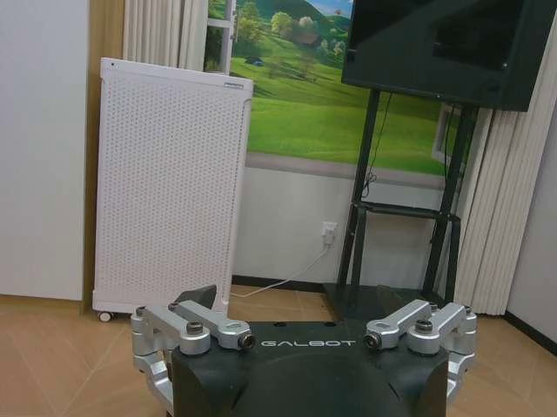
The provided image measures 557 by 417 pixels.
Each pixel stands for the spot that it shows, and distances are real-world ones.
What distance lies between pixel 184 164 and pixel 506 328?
1.92 m

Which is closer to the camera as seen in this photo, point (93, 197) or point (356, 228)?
point (93, 197)

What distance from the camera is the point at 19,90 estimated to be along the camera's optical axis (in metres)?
1.26

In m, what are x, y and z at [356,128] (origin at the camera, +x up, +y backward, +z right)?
(0.463, -1.868, 0.418)

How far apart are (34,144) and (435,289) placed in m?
2.14

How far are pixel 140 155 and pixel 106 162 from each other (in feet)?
0.43

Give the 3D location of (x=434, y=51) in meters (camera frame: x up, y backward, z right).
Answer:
(0.747, -1.572, 0.717)

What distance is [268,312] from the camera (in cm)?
173.4

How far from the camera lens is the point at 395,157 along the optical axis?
1916 mm

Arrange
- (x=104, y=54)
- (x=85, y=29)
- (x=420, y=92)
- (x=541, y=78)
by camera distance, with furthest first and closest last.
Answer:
(x=541, y=78), (x=420, y=92), (x=104, y=54), (x=85, y=29)

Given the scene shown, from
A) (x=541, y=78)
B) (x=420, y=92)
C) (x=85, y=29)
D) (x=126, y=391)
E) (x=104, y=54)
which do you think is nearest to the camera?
(x=126, y=391)

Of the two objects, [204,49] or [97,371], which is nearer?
[97,371]

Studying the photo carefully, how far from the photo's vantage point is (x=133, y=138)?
129.8 cm

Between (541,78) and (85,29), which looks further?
(541,78)

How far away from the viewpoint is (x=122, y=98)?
4.144ft

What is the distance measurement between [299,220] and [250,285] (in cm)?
48.3

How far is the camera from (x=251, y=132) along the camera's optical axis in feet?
5.96

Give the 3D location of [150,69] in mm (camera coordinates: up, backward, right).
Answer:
(523, -1244, -471)

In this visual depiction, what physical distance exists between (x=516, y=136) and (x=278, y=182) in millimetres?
1277

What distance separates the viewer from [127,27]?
1.55 m

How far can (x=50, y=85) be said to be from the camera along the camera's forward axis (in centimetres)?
126.7

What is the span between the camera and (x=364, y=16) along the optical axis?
1.51 meters

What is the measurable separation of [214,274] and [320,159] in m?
0.87
